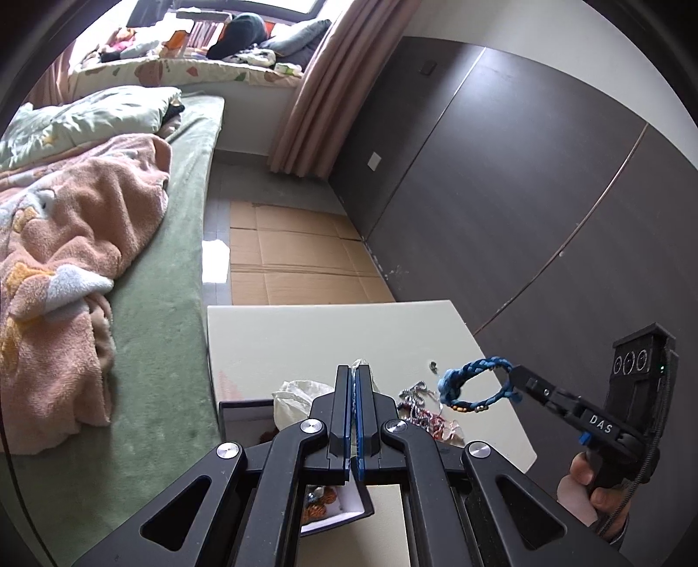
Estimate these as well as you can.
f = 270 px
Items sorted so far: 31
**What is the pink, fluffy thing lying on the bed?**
It is a blanket.

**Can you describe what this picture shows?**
A bedroom seen from above a black gripper, with a bed on the left, a pale table holding a box and some jewelry, and a second handheld gripper on the right holding a blue braided loop.

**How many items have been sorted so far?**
31 items have been sorted so far.

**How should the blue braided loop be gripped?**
Gently, by the edge of its band.

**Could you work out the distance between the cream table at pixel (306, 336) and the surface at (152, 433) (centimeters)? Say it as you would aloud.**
twenty-one centimetres

